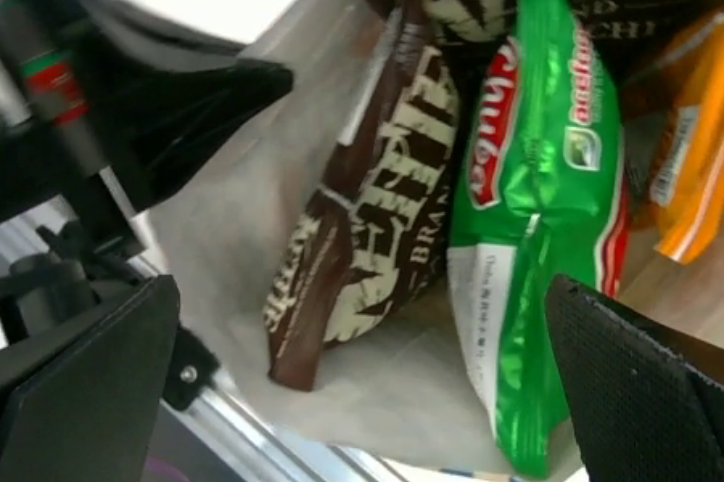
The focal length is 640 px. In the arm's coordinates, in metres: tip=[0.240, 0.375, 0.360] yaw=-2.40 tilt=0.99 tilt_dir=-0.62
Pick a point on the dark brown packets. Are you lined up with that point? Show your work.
Dark brown packets: pixel (375, 208)
Going straight down, the gripper lands at: (450, 266)
Error right in the image ≈ -0.029 m
Error up in the image ≈ 0.024 m
Image right, in the arm's axes = (cos(yaw), sin(yaw)) = (cos(-2.40), sin(-2.40)) = (-0.737, -0.675)
Image up, in the arm's axes = (-sin(yaw), cos(yaw)) = (0.675, -0.737)
Move = error right × image right + error up × image up = -0.029 × (-0.737, -0.675) + 0.024 × (0.675, -0.737) = (0.038, 0.002) m
Goal = tip + move = (0.240, 0.375) + (0.038, 0.002) = (0.278, 0.377) m
Distance to move = √(0.038² + 0.002²) = 0.038 m
Lined up (within 0.02 m)? 0.038 ≥ 0.02, so no
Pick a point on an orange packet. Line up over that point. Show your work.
Orange packet: pixel (713, 111)
Going straight down, the gripper lands at: (450, 266)
Error right in the image ≈ 0.095 m
Error up in the image ≈ 0.052 m
Image right, in the arm's axes = (cos(yaw), sin(yaw)) = (cos(-2.40), sin(-2.40)) = (-0.737, -0.675)
Image up, in the arm's axes = (-sin(yaw), cos(yaw)) = (0.675, -0.737)
Move = error right × image right + error up × image up = 0.095 × (-0.737, -0.675) + 0.052 × (0.675, -0.737) = (-0.035, -0.102) m
Goal = tip + move = (0.240, 0.375) + (-0.035, -0.102) = (0.205, 0.273) m
Distance to move = √((-0.035)² + (-0.102)²) = 0.108 m
Lined up already (within 0.02 m)? 0.108 ≥ 0.02, so no
